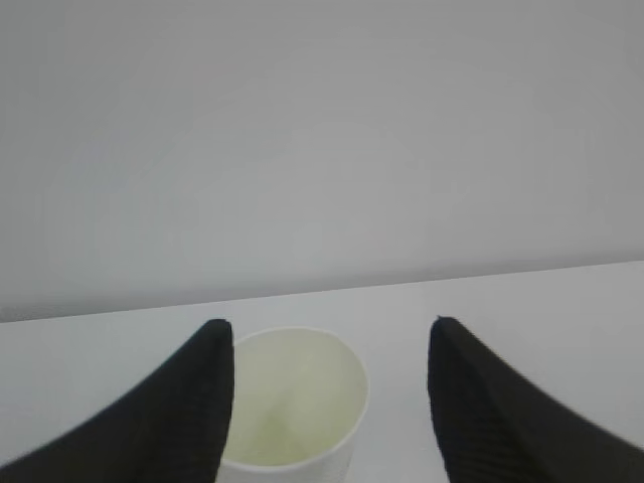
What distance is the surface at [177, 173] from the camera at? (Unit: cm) 47.7 cm
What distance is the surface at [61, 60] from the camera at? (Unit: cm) 40.8 cm
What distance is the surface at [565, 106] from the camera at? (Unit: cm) 49.4 cm
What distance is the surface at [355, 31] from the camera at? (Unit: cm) 42.5 cm
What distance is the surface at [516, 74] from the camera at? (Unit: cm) 46.9 cm
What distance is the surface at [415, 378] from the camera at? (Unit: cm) 42.5 cm
